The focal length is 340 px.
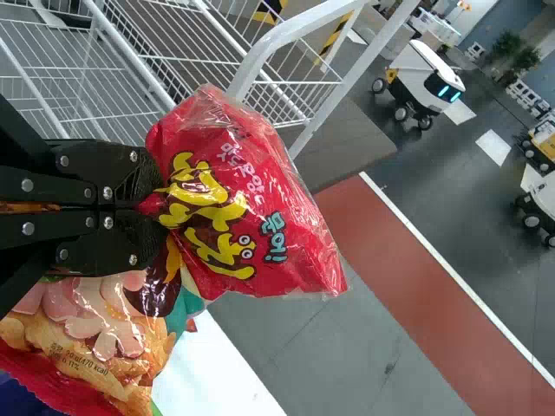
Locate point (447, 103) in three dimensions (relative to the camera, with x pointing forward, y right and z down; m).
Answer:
(3.757, 1.832, -1.138)

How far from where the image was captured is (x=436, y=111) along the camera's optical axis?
3824mm

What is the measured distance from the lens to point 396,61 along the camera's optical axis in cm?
383.9

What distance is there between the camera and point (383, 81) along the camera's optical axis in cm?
400.8

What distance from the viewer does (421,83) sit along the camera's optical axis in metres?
3.64

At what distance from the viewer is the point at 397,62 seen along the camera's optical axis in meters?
3.83

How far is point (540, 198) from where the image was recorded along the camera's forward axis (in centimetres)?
384.0

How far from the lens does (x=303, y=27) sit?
344 mm

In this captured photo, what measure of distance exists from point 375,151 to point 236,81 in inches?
34.39

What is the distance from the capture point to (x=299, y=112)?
2.014ft

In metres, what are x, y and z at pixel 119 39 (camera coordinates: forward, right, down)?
(0.467, -0.223, -0.231)

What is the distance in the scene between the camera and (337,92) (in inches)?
21.95

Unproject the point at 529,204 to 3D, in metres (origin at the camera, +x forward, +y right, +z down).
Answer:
(3.964, 2.903, -0.013)
